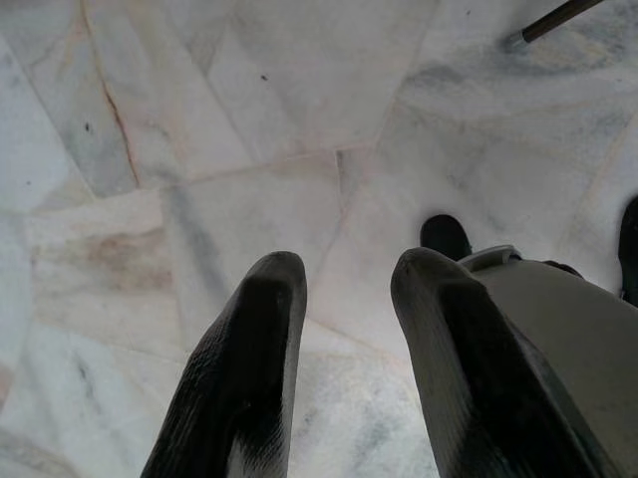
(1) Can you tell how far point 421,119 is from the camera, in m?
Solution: About 0.639m.
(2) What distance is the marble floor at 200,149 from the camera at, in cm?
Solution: About 72.6cm.
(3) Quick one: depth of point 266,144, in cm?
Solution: About 69.6cm.
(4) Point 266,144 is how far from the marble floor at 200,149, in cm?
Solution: About 12.6cm.
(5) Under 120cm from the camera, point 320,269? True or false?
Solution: True.
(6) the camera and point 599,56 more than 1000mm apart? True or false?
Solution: False.
